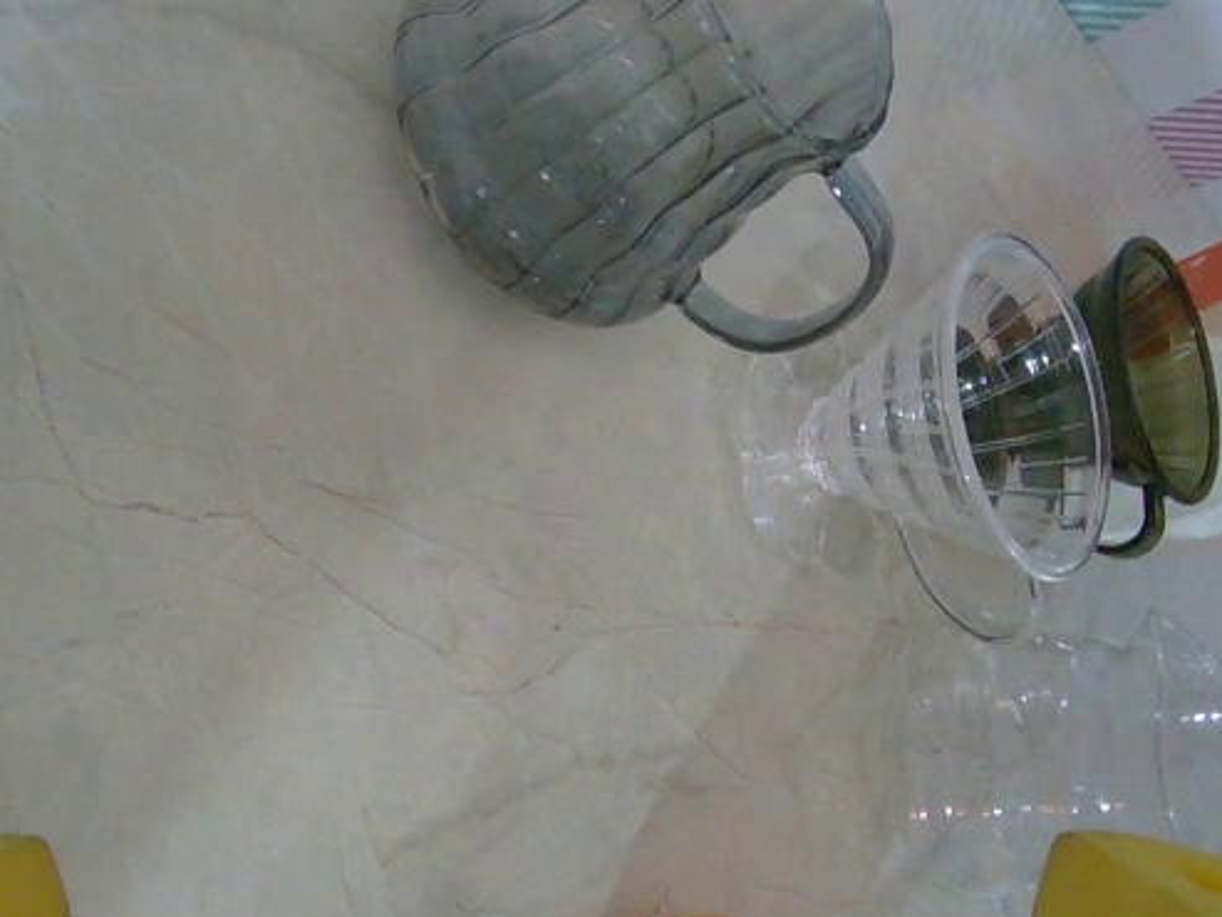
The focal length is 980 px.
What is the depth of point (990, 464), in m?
0.336
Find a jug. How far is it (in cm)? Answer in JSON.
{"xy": [618, 83], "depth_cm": 21.1}
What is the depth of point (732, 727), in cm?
30.8
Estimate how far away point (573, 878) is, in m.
0.261
